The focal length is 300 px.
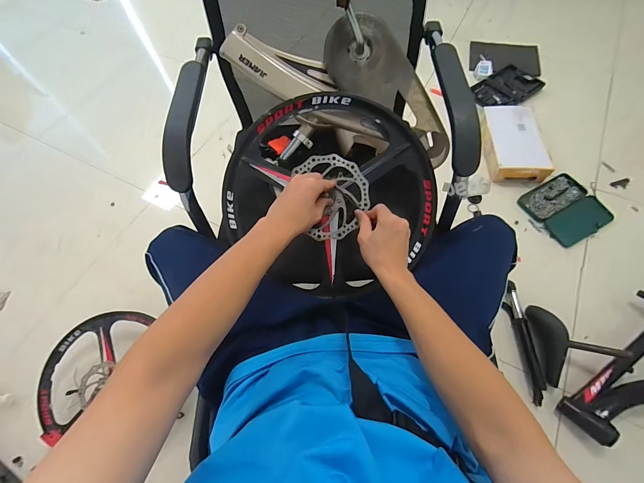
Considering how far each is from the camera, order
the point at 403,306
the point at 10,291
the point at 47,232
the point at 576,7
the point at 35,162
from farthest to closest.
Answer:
the point at 576,7
the point at 35,162
the point at 47,232
the point at 10,291
the point at 403,306

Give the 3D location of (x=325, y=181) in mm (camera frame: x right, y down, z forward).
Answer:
(6, -95, 472)

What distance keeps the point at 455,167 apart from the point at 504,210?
78.3cm

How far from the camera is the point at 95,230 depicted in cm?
120.6

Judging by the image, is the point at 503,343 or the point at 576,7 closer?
the point at 503,343

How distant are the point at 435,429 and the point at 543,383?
2.445 ft

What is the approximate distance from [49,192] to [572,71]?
249.5 cm

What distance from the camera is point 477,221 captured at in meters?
0.616

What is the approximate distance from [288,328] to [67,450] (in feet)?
0.981

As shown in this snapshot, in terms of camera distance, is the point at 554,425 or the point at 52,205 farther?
the point at 52,205

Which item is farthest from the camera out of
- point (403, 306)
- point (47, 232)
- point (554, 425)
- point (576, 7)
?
point (576, 7)

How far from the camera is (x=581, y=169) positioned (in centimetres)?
120.9

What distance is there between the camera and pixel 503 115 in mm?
1268

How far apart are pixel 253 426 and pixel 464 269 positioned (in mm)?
440

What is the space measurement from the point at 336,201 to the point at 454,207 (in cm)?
23.5

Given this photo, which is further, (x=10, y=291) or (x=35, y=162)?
(x=35, y=162)

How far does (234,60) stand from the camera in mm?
624

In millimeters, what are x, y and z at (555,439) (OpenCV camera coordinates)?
(641, 542, 824)

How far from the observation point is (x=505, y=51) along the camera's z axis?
153.1 cm

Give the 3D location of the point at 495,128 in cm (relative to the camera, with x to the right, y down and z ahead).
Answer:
(72.9, -47.3, 125.7)

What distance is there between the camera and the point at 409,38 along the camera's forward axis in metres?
0.639

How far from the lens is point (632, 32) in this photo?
1.466 meters

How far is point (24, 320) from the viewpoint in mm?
1045
